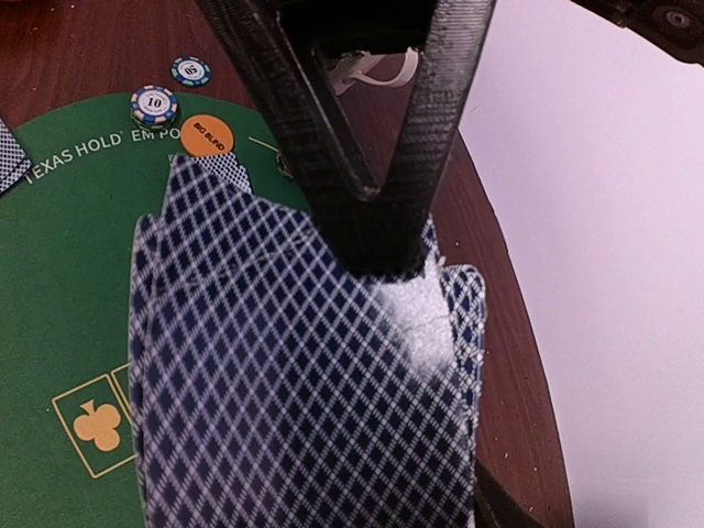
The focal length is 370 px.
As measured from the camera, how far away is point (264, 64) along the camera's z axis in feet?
0.201

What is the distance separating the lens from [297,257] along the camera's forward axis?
0.060m

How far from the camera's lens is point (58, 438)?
158 mm

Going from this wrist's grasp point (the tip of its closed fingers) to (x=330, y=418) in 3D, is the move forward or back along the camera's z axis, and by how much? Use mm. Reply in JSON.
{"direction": "back", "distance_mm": 35}

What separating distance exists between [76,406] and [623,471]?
678 millimetres

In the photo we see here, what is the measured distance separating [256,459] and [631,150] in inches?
21.94

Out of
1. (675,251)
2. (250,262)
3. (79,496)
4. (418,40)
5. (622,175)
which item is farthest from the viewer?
(622,175)

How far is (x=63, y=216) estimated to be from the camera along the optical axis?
20.2 centimetres

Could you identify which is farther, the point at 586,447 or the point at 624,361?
the point at 586,447

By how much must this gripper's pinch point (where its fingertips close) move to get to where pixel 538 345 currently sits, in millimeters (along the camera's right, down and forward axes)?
(282, 78, 436)

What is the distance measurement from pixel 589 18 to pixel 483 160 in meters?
0.301

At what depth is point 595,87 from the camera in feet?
1.390

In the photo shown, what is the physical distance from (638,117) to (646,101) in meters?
0.026

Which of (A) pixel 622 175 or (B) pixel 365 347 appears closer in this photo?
(B) pixel 365 347

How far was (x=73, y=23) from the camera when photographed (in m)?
0.236

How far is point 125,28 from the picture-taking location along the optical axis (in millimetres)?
273

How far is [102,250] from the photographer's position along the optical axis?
0.215 m

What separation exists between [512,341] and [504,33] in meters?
0.499

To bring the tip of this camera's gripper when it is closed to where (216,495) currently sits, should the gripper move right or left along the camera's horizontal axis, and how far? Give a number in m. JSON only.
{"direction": "left", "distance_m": 0.020}

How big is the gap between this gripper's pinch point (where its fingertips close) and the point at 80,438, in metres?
0.195

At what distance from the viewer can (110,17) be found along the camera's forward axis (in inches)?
10.40

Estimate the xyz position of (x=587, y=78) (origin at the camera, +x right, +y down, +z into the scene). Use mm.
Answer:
(338, -267, 430)

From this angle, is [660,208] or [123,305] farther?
[660,208]

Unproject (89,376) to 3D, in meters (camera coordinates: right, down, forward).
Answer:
(-0.168, 0.073, 0.185)

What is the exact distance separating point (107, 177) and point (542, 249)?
55.1cm

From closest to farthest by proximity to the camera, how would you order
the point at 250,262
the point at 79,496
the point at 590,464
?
1. the point at 250,262
2. the point at 79,496
3. the point at 590,464

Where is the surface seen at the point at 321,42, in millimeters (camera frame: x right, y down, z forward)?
(-10, -59, 89)
